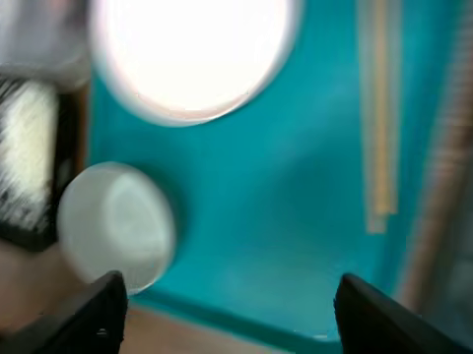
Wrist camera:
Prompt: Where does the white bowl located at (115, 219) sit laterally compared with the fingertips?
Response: 123 mm to the left

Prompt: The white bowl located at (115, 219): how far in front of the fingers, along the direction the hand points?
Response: 218 mm

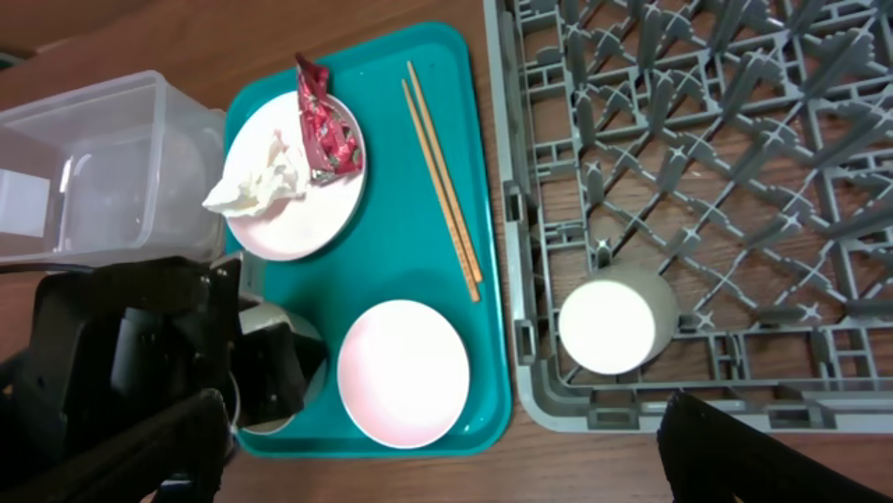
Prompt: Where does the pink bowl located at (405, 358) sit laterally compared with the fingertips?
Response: 36 mm to the left

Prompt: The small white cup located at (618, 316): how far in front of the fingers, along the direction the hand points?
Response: 151 mm

